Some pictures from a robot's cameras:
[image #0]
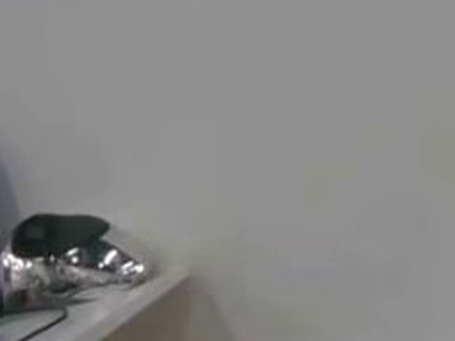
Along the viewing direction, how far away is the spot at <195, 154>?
30.3 inches
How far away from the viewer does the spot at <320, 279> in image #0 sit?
28.5 inches
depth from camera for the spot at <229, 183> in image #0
29.8 inches
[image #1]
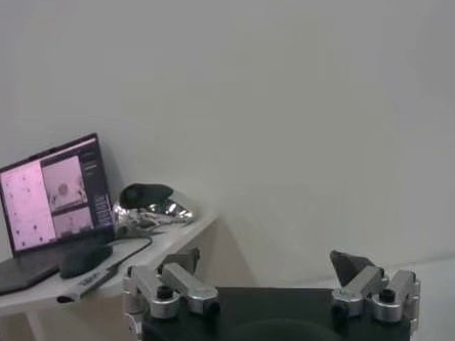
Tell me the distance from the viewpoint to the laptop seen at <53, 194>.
36.5 inches
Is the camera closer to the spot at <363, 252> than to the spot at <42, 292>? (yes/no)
No
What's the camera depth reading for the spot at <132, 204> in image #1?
30.4 inches
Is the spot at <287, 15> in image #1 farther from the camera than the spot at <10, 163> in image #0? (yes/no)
No
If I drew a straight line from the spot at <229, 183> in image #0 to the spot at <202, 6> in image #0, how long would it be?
8.6 inches
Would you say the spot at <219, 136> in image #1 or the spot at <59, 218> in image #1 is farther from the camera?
The spot at <59, 218> in image #1
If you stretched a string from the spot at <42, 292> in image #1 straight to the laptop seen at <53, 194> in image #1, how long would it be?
16.8 inches
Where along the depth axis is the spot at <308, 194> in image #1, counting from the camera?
28.2 inches
